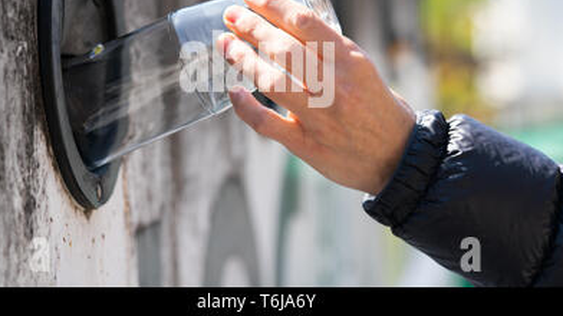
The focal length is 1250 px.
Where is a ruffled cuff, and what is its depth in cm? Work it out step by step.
Pixel: (411, 171)
Edges: (382, 223), (443, 115)
Span in pixels = √((443 − 382)² + (223 − 115)²) = 124 px
Physical span ≈ 9.4 cm
Distance from the camera = focal length × physical span ÷ span in pixels = 1250 × 9.4 ÷ 124 = 94.8 cm
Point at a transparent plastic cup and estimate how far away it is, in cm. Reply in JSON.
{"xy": [167, 73], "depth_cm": 106.1}
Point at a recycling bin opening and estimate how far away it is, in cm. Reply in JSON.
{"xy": [125, 66], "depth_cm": 107.1}
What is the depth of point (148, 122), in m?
1.07
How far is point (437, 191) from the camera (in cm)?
94.7
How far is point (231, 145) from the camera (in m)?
1.60
